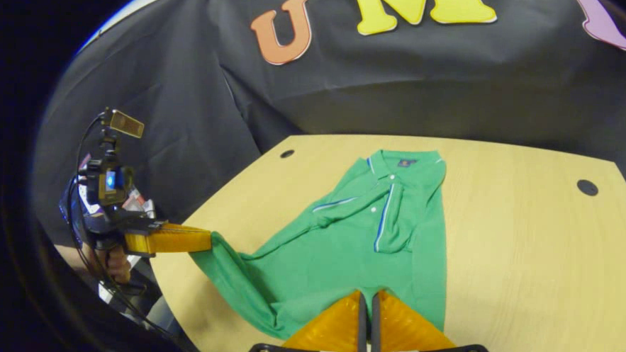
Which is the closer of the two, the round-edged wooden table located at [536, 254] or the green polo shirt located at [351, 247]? round-edged wooden table
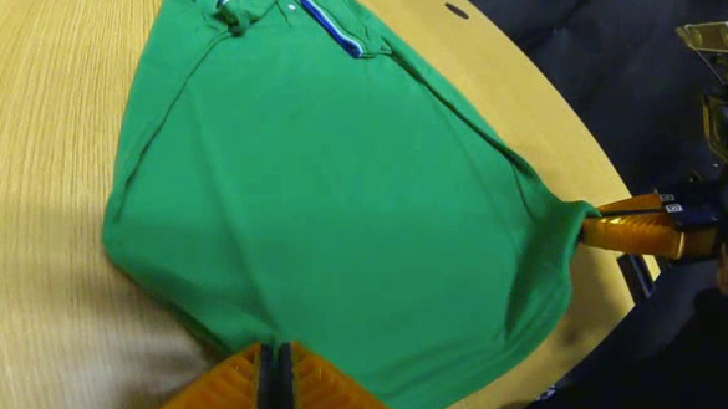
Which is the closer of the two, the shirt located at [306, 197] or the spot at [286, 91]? shirt located at [306, 197]
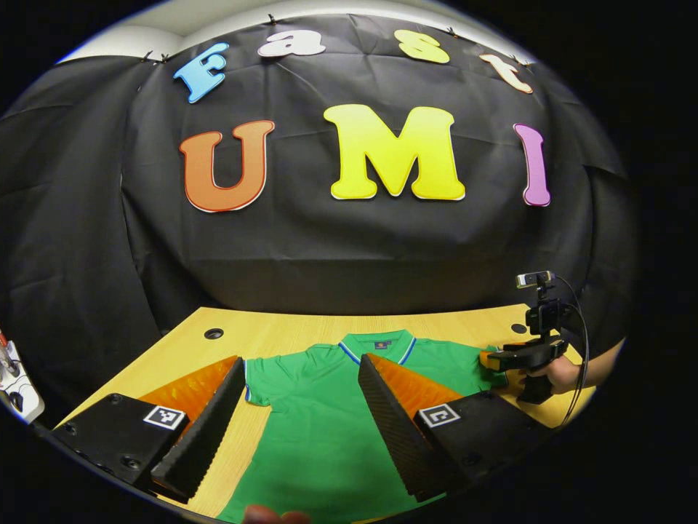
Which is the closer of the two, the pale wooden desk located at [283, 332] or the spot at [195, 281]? pale wooden desk located at [283, 332]
